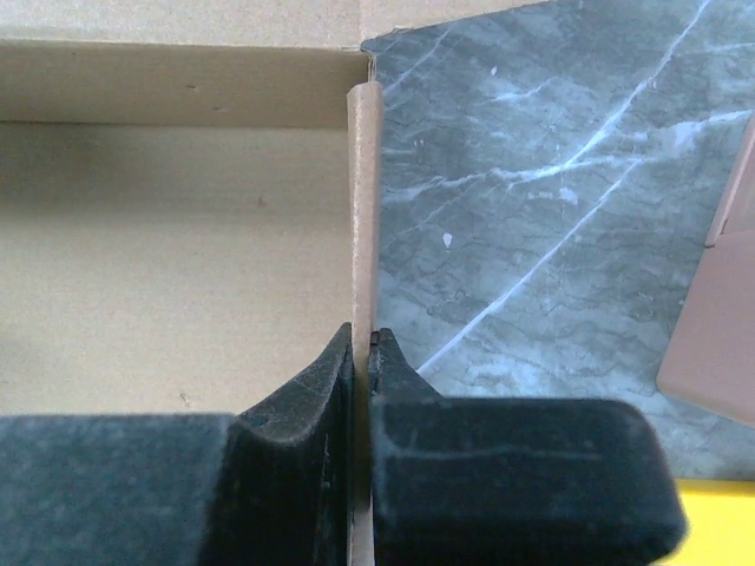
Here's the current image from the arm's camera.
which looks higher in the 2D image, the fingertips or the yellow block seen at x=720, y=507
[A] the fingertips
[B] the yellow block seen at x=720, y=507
[A] the fingertips
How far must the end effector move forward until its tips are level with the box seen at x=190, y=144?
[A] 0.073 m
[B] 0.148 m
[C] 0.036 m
[A] 0.073 m
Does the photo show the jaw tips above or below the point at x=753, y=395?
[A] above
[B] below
[A] above
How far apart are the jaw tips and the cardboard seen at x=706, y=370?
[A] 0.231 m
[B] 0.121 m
[B] 0.121 m
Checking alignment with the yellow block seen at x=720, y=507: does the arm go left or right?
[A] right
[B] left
[A] right
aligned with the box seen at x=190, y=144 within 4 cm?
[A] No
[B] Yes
[A] No
